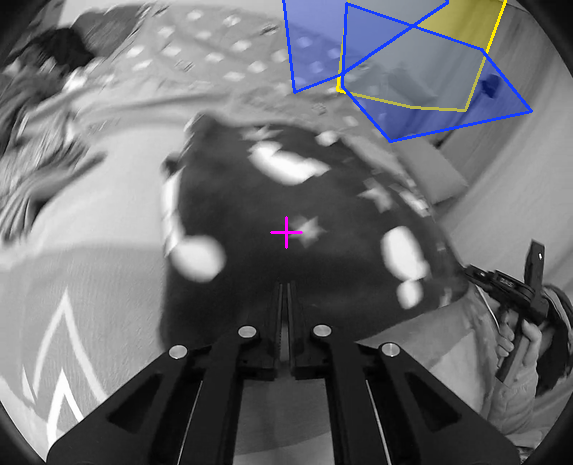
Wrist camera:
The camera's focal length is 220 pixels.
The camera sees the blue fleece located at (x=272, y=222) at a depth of sixteen centimetres.
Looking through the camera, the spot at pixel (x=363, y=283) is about seventeen centimetres away.
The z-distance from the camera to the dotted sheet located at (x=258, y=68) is seventy-five centimetres.
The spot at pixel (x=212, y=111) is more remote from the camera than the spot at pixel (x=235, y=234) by forty centimetres.
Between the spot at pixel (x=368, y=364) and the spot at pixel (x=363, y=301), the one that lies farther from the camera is the spot at pixel (x=363, y=301).
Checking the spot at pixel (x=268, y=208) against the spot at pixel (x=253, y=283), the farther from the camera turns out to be the spot at pixel (x=268, y=208).
